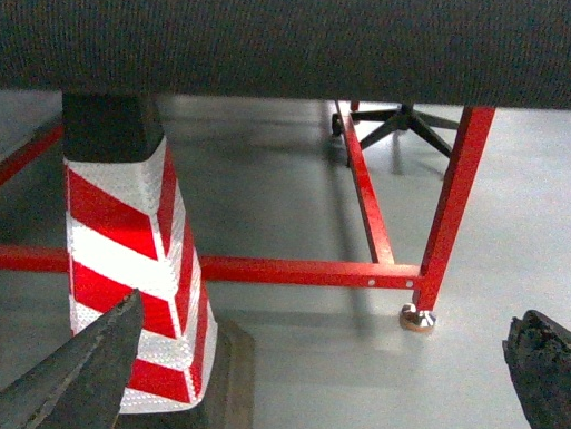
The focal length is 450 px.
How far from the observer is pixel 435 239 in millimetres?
885

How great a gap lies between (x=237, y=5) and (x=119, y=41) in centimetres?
3.7

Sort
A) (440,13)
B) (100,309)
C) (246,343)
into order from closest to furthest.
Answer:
(440,13) → (100,309) → (246,343)

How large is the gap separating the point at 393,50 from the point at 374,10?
0.014 m

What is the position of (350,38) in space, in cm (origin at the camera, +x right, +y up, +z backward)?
(1.9, 5.3, -13.4)

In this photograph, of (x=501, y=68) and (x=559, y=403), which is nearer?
(x=559, y=403)

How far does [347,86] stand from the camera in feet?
0.484

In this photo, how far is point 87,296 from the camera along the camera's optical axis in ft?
1.981

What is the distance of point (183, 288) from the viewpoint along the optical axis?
0.651 meters

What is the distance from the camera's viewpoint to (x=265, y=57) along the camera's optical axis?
0.137 metres

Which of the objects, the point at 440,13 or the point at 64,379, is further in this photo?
the point at 440,13

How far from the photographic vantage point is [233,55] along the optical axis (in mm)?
137

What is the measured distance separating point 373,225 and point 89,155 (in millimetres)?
710

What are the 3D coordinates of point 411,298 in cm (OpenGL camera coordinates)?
(29.8, -19.8, -106.9)

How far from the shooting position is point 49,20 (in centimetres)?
12.8

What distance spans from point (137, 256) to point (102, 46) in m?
0.480

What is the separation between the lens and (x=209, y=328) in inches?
30.76

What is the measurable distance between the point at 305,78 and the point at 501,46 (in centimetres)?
6.0

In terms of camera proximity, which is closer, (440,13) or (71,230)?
(440,13)

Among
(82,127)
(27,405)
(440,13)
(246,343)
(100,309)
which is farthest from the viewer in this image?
(246,343)

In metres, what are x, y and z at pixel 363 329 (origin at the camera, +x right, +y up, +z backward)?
(0.171, -0.253, -0.992)

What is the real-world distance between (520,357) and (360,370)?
0.867 meters

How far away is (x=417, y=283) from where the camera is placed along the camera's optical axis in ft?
3.092
